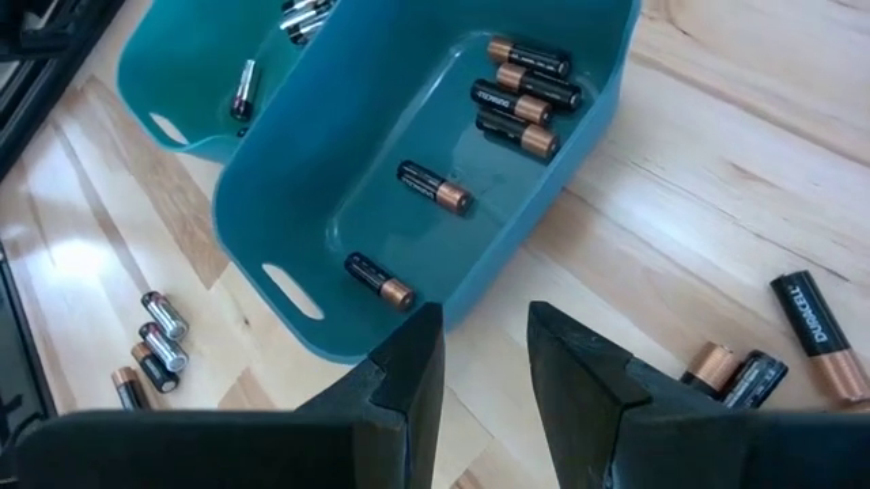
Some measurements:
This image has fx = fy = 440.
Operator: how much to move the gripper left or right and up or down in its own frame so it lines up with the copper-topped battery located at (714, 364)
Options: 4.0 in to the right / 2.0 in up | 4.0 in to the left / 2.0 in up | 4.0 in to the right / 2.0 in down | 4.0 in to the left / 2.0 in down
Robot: 4.0 in to the right / 2.0 in down
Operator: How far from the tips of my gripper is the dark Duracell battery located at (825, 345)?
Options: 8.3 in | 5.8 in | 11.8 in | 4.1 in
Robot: 5.8 in
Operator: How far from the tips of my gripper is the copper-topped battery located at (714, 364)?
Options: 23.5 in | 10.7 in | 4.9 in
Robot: 4.9 in
